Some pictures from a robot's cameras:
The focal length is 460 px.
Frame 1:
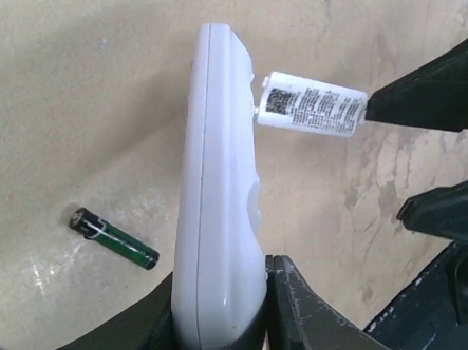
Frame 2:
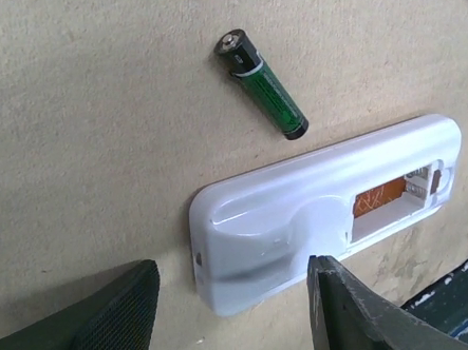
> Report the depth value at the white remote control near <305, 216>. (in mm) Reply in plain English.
Roughly 156 mm from the viewpoint.
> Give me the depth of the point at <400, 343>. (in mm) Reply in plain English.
Depth: 78 mm.
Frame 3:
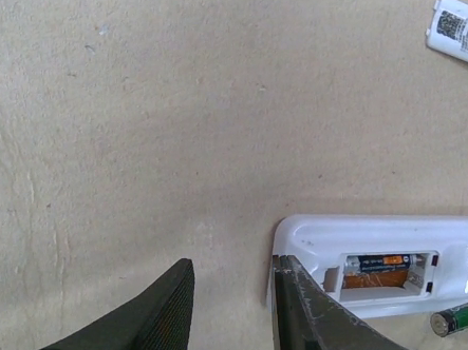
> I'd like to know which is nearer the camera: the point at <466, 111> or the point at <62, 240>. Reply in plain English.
The point at <62, 240> is closest.
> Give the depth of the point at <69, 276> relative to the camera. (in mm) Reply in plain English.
Depth: 176 mm.
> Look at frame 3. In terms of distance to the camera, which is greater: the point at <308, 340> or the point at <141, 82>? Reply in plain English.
The point at <141, 82>, by depth.
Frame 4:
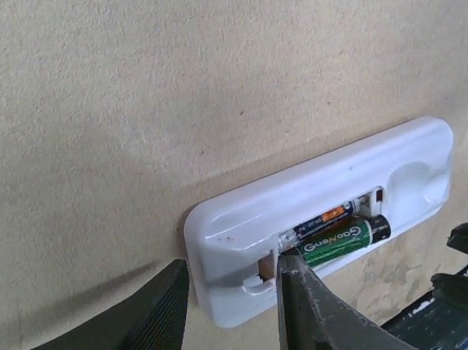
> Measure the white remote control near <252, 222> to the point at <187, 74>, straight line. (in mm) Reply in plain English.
~52 mm
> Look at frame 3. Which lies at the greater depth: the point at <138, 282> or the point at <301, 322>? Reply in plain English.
Looks like the point at <138, 282>.
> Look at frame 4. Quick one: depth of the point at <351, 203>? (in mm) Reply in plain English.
The depth is 174 mm.
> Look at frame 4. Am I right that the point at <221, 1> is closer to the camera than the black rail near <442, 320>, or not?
yes
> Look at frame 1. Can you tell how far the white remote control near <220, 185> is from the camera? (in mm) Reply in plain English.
It's roughly 119 mm from the lens.
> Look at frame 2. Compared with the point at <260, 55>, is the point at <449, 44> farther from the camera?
yes
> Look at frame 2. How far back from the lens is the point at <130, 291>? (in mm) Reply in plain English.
The depth is 115 mm.
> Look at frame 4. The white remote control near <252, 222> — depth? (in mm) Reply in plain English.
150 mm from the camera.
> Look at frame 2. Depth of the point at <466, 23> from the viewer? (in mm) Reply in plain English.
About 199 mm.
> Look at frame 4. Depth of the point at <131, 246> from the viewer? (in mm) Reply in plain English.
Somewhere near 150 mm.
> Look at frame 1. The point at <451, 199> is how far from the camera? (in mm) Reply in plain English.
Approximately 157 mm.
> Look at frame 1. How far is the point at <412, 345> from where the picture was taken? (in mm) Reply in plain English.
Depth: 378 mm.
